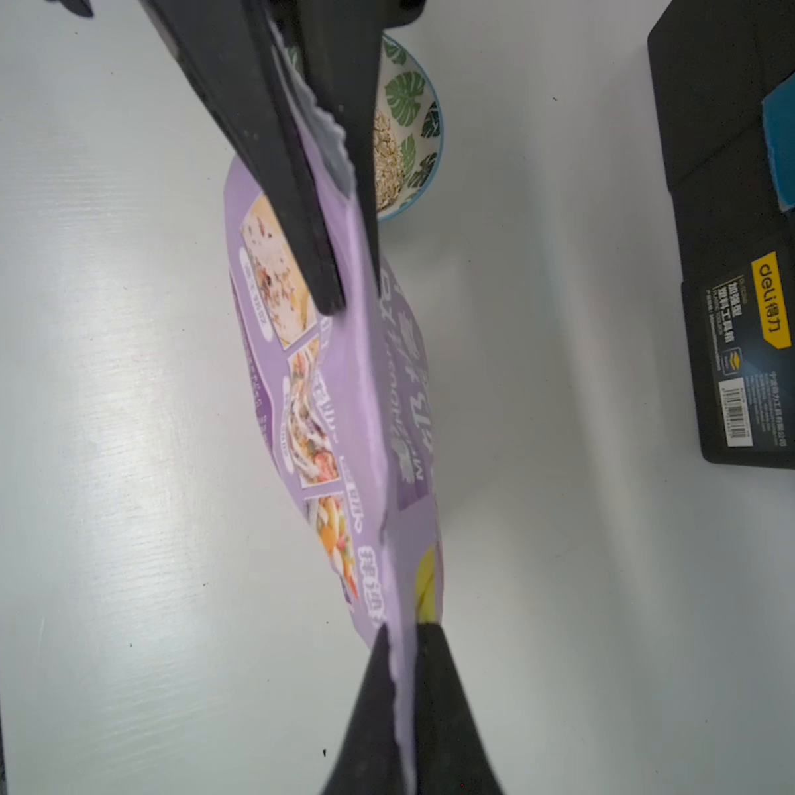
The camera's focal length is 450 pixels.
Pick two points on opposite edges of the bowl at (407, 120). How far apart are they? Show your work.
True size ~ 8.7 cm
Edge pixels: (409, 52), (409, 206)
Size in the image = 206 - 52 = 154 px
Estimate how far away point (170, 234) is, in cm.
29.3
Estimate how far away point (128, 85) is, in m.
0.299
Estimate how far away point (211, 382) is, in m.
0.286
